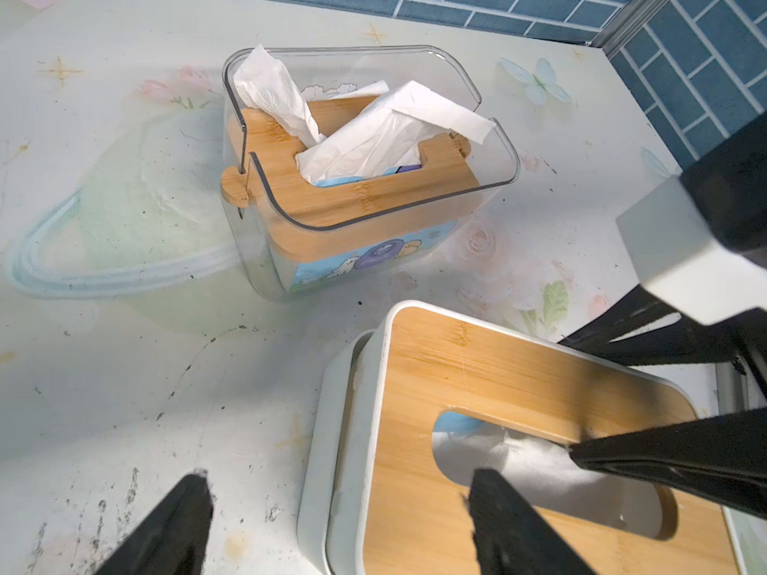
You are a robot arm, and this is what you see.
<question>What translation, sideways and vertical only, points the jaws at the tissue paper @ <372, 145>? Roughly is fine.</question>
<answer>Move the gripper 2cm right and 5cm up.</answer>
<question>How far is it, along the gripper's heading, from the fingertips to the tissue paper @ <372, 145>? Roughly is fine.</question>
<answer>Estimated 18cm.</answer>
<question>Robot self-check: advance 7cm in gripper direction; still short of the tissue box @ <291, 245>? True or false?</question>
<answer>true</answer>
<question>Work out how far left or right the tissue box @ <291, 245> is from the claw. Roughly is fine.</question>
<answer>Estimate: 3cm left.</answer>
